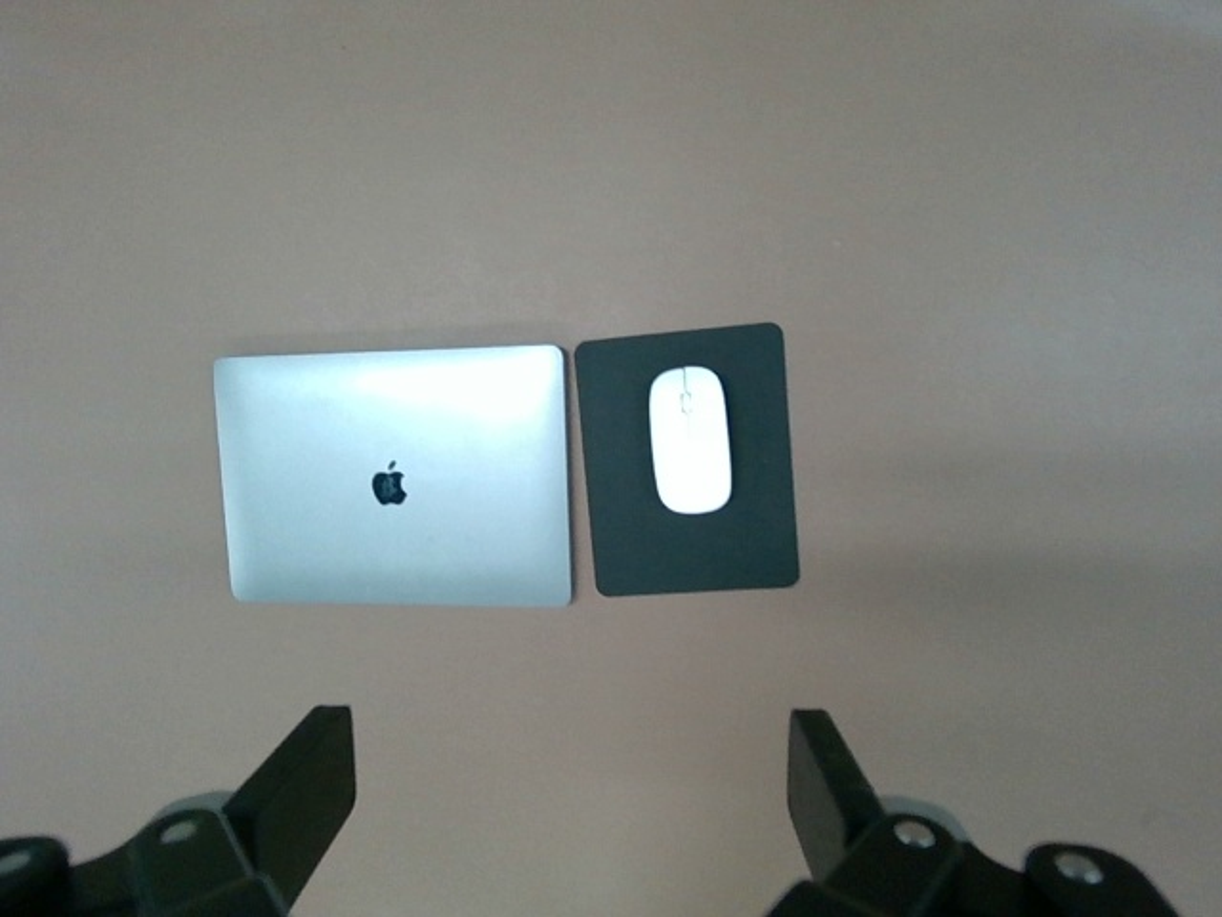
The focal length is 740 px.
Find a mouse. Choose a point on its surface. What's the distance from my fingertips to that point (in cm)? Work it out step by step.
Where the fingertips would meet: pixel (570, 746), depth ~ 16.4 cm
Mouse: pixel (688, 440), depth ~ 57.0 cm
Ahead = object depth - fingertip depth = 57.0 - 16.4 = 40.6 cm
Right of the fingertips ~ 6.5 cm
Down from the fingertips ~ -8.3 cm
Total distance = sqrt(ahead**2 + right**2 + down**2) = sqrt(40.6**2 + 6.5**2 + (-8.3)**2) = 41.9 cm
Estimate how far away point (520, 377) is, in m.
0.590
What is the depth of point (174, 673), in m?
0.665
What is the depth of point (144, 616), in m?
0.663
